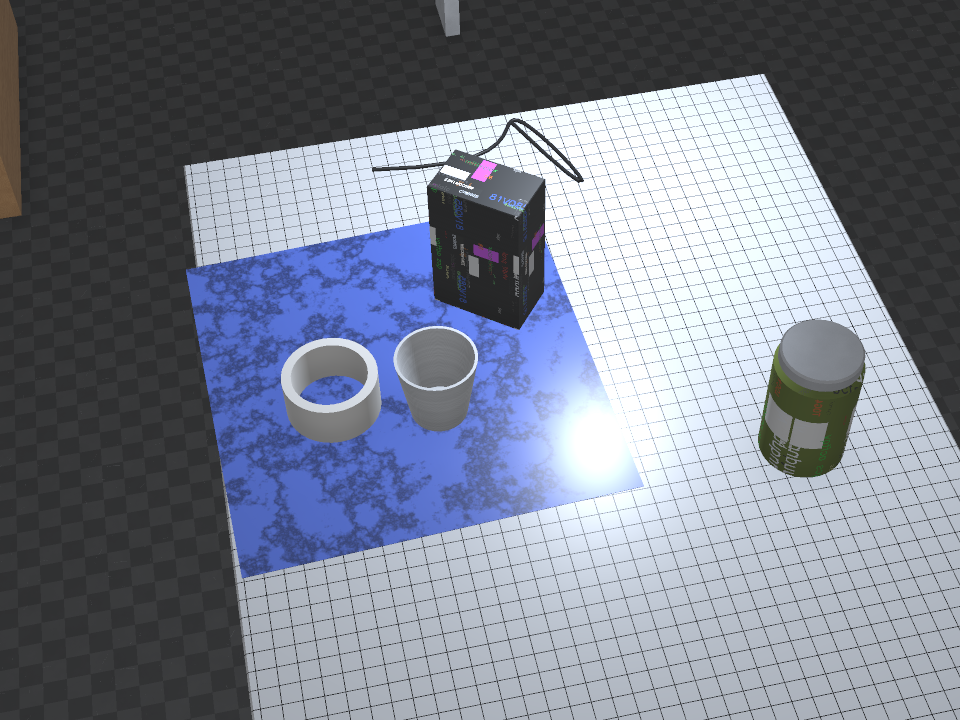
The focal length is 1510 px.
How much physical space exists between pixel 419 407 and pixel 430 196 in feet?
0.687

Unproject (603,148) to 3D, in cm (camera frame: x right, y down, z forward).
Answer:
(14.4, -24.6, 175.4)

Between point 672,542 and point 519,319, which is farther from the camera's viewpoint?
point 519,319

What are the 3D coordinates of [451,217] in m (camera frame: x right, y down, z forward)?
(-0.028, -0.141, 1.495)

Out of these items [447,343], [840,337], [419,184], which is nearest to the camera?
[840,337]

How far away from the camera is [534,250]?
5.017 feet

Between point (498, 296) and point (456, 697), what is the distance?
43.5 cm

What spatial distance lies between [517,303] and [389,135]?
1.128ft

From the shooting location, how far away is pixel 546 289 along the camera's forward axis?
1612 millimetres

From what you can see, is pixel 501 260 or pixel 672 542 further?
pixel 501 260

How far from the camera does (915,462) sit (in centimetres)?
145.6

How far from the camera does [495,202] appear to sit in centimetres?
146.3

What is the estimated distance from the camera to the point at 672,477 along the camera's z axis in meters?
1.451

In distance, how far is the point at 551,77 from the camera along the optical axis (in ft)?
10.723

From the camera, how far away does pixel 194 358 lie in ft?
9.115

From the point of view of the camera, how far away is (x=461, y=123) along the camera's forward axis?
178.8 centimetres

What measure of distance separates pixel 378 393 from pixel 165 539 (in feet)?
3.768

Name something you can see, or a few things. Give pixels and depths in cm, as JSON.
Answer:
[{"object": "cup", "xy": [437, 368], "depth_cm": 150.9}]
